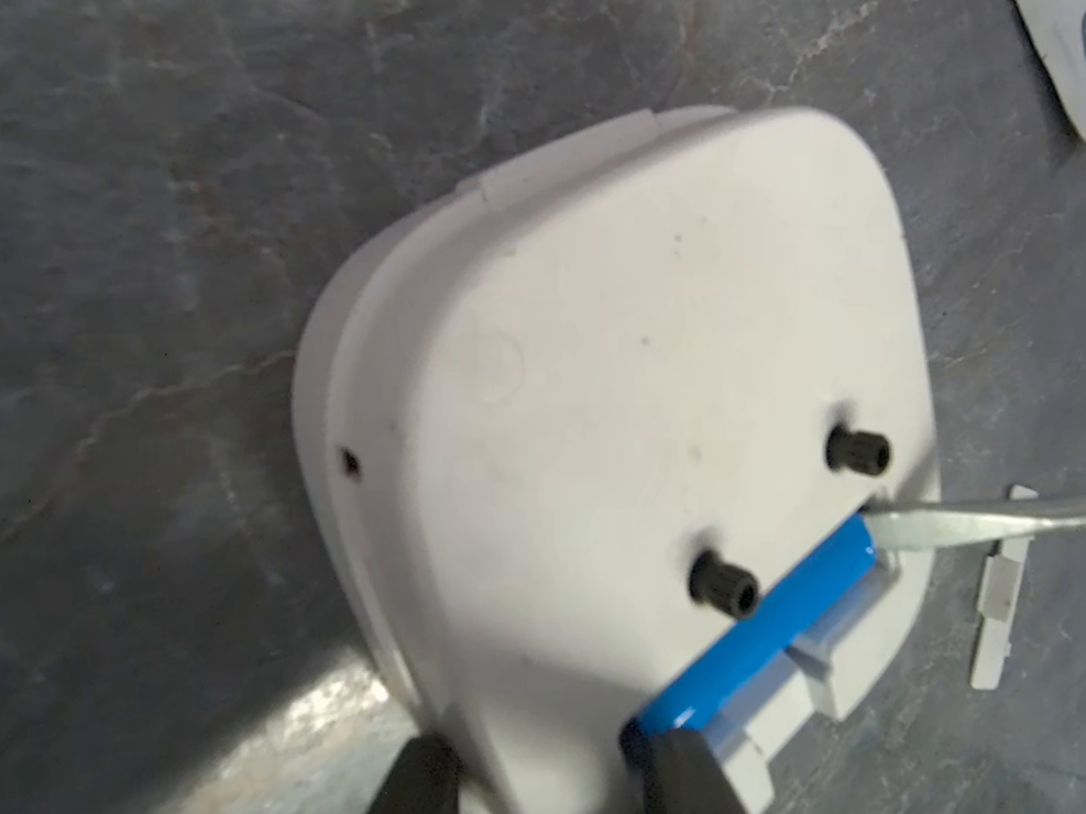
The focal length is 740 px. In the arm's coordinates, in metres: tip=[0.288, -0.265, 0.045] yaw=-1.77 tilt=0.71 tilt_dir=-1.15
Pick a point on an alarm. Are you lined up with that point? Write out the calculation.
Alarm: at (617, 384)
Going straight down, the gripper lands at: (539, 770)
Gap right in the image: about 0.005 m
Gap up in the image: about 0.048 m
Image right, in the arm's axes = (cos(yaw), sin(yaw)) = (cos(-1.77), sin(-1.77)) = (-0.198, -0.980)
Image up, in the arm's axes = (-sin(yaw), cos(yaw)) = (0.980, -0.198)
Move = gap right * image right + gap up * image up = 0.005 * (-0.198, -0.980) + 0.048 * (0.980, -0.198) = (0.046, -0.014) m
Goal = tip + move = (0.288, -0.265) + (0.046, -0.014) = (0.334, -0.279) m
Length of the move = sqrt(0.046^2 + (-0.014)^2) = 0.048 m
Lined up (within 0.02 m)? 0.048 >= 0.02, so no
